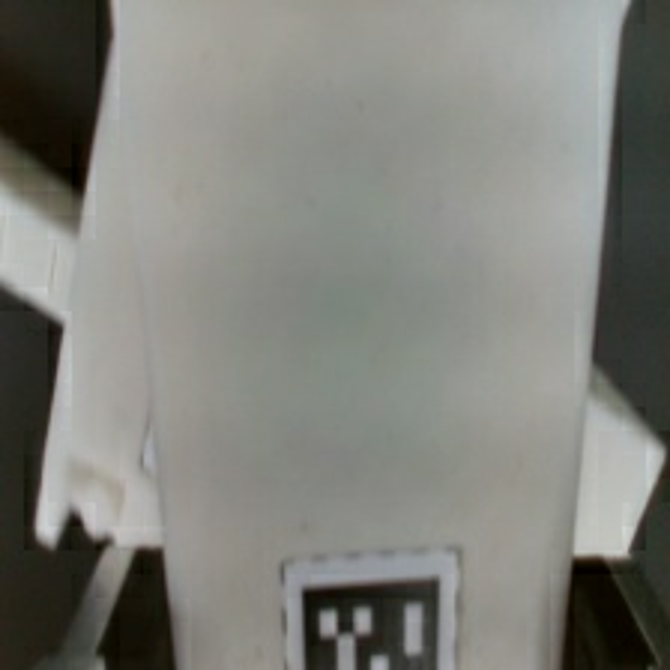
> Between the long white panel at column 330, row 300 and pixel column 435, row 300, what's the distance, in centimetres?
1.5 centimeters.
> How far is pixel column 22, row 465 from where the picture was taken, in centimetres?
22.6 centimeters.
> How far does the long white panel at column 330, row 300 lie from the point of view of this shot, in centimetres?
6.8 centimeters.
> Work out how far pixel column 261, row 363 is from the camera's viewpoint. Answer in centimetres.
6.9 centimeters.
